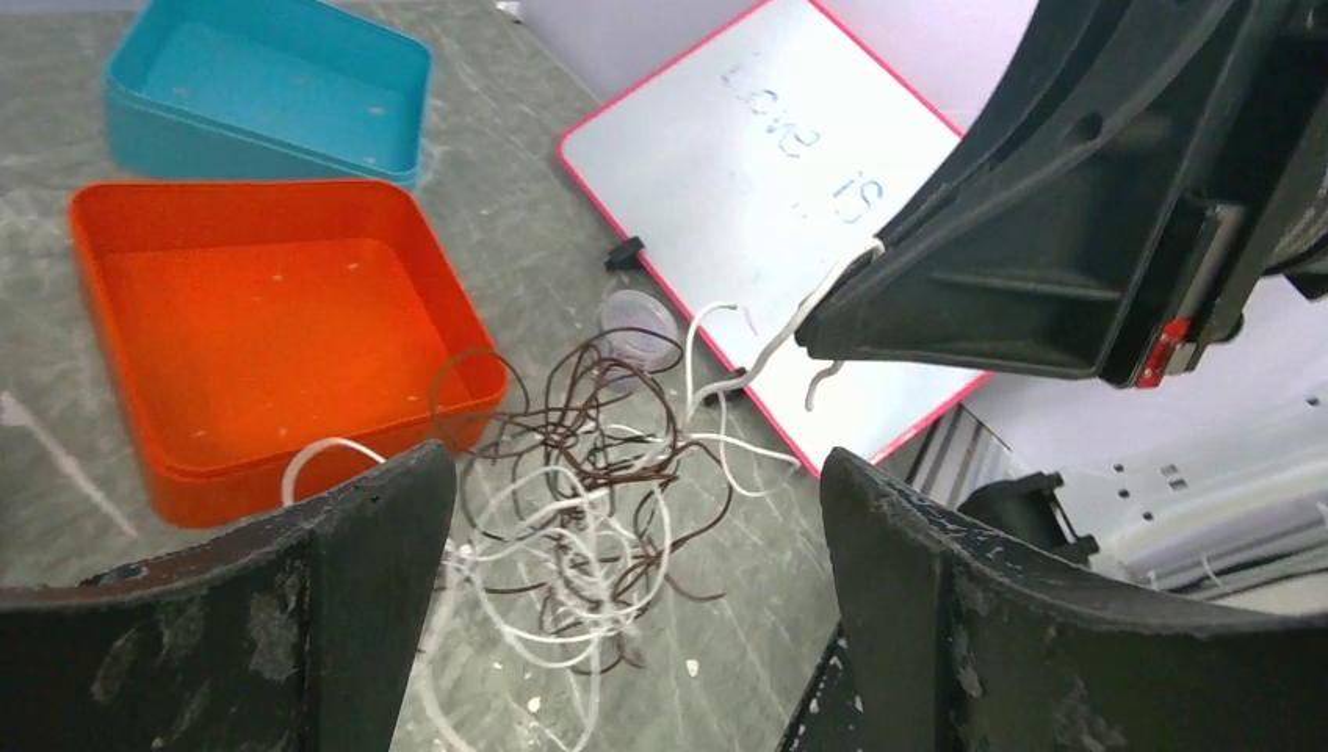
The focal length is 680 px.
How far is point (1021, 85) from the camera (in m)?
0.176
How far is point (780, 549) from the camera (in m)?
0.519
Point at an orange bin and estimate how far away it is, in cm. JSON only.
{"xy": [279, 301], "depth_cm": 42.9}
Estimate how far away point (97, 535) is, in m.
0.315
